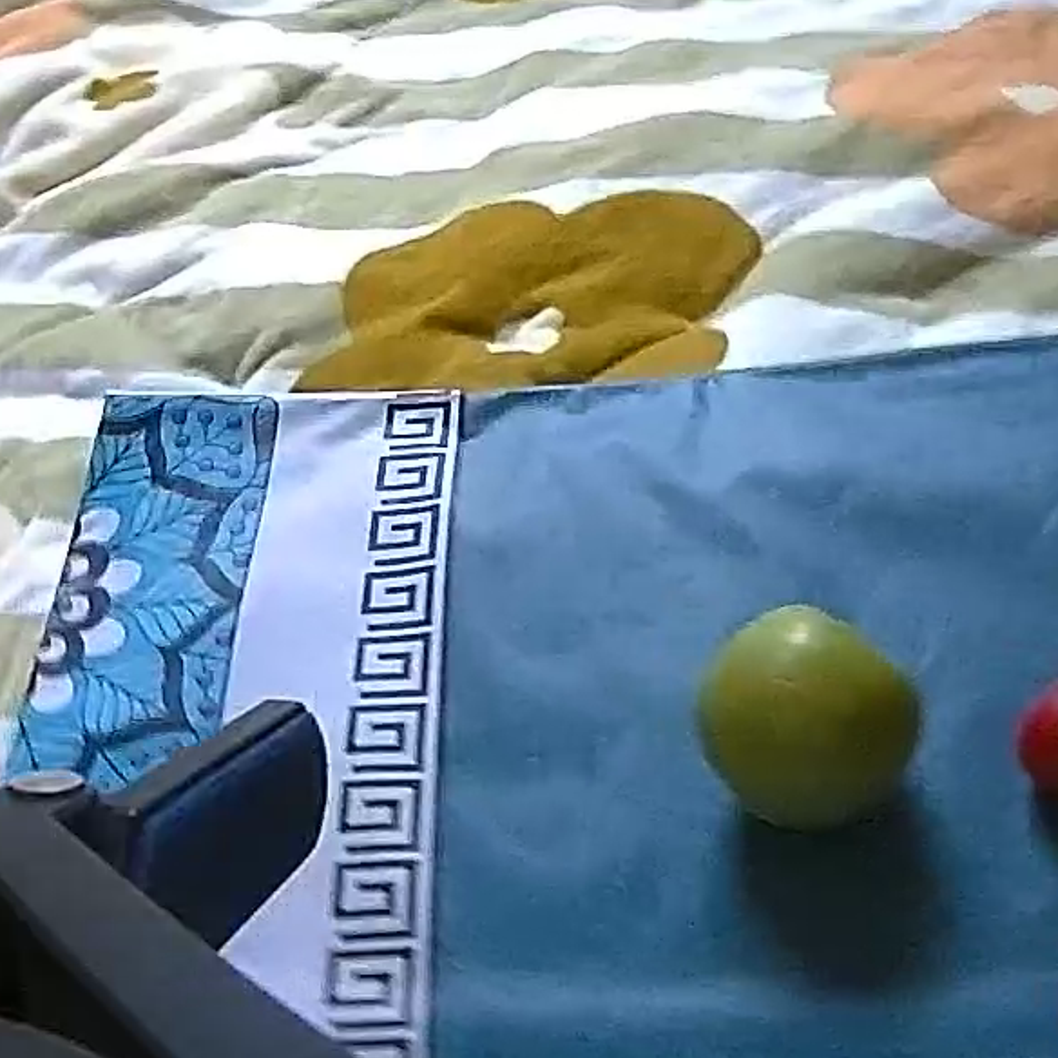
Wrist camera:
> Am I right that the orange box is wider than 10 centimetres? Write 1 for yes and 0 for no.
no orange box in this image
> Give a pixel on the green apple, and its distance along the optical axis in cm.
808,716, 30.6 centimetres
